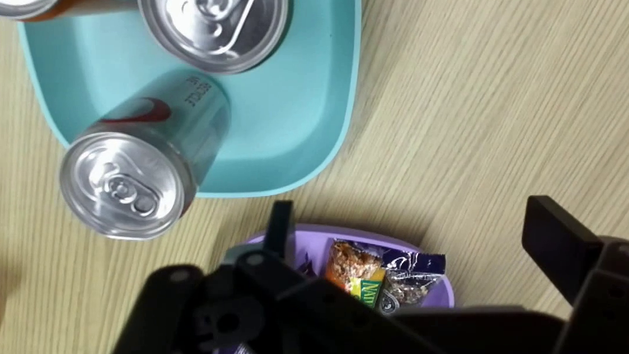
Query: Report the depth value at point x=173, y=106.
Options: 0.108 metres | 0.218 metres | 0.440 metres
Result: 0.218 metres
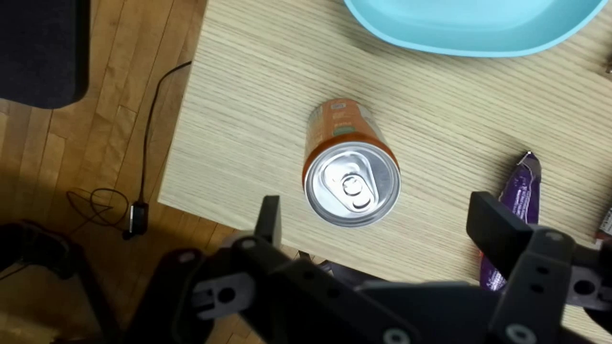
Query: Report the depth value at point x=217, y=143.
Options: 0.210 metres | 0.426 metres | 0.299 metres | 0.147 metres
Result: 0.299 metres
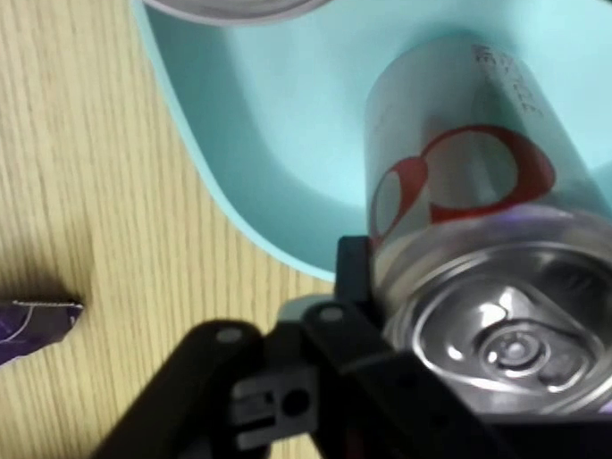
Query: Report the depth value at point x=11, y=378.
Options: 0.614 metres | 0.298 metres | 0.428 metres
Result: 0.298 metres
